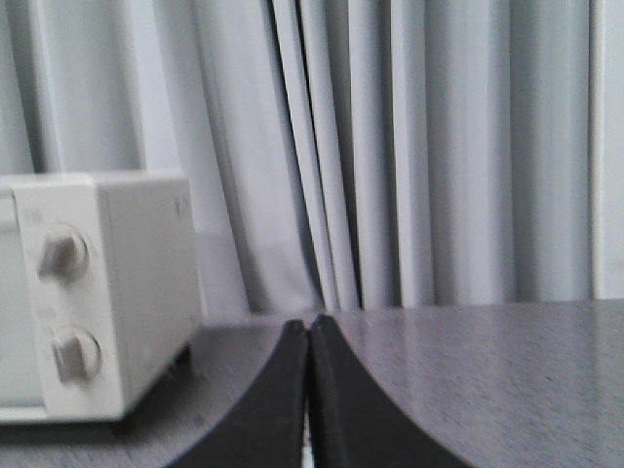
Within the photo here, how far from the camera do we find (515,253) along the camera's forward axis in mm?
711

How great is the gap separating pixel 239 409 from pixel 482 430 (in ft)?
1.13

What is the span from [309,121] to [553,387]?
45.8 cm

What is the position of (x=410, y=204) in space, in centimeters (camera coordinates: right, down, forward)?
(13.7, -2.8, 68.8)

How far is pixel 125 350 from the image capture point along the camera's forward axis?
379mm

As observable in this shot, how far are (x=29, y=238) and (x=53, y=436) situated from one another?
0.572 feet

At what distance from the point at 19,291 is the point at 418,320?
1.470ft

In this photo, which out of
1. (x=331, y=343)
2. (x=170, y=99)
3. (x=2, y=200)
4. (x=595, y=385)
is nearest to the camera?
(x=331, y=343)

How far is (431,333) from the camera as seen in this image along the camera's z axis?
57.3 cm

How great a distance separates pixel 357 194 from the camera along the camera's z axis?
2.328ft

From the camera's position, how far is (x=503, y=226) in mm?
694

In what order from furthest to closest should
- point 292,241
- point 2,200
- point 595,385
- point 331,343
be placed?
point 292,241
point 595,385
point 2,200
point 331,343

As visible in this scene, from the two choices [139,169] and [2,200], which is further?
[139,169]

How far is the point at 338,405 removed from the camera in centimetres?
7.6

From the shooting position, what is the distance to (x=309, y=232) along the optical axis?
0.73 metres

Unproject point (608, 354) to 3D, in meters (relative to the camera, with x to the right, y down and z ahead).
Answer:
(0.291, 0.130, 0.479)

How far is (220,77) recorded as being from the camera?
28.33 inches

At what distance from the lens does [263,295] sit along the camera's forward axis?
747 millimetres

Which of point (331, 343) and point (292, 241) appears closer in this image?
point (331, 343)

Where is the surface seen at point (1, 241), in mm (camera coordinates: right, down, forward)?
(-242, 14, 371)

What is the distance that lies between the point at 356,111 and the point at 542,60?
0.27 meters

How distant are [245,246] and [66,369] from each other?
0.40 m
